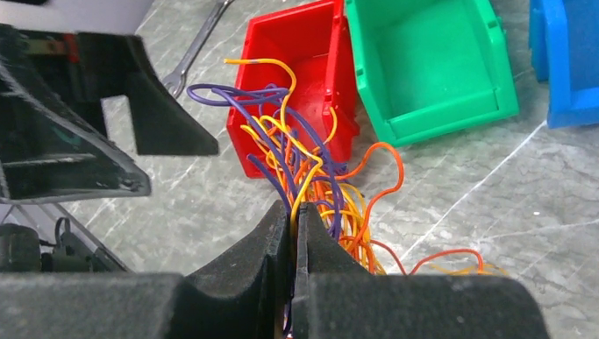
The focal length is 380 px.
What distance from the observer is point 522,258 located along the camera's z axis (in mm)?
300

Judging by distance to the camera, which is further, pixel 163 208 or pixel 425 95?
pixel 163 208

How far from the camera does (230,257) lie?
0.09m

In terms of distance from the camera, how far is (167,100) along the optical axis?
31.2cm

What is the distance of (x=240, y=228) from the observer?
44.5 centimetres

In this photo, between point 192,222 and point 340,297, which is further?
point 192,222

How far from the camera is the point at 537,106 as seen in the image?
1.090 feet

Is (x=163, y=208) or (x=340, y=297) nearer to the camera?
(x=340, y=297)

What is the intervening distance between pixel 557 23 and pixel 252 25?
30.6 cm

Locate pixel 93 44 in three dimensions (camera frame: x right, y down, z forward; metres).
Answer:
(-0.154, -0.094, 0.285)

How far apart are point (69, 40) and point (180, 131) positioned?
99mm

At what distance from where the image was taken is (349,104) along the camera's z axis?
1.272 ft

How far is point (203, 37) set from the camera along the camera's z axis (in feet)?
1.99

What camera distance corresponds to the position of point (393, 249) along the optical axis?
13.88 inches

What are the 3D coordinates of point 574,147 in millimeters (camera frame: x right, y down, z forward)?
(229, -18, 308)

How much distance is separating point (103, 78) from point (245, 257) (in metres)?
0.27

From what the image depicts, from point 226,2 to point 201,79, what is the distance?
0.14 metres

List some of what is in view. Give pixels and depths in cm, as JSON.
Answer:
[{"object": "red plastic bin", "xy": [303, 49], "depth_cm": 46.2}, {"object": "grey marbled tabletop", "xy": [545, 215], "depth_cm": 30.2}, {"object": "green plastic bin", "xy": [422, 49], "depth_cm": 40.7}]
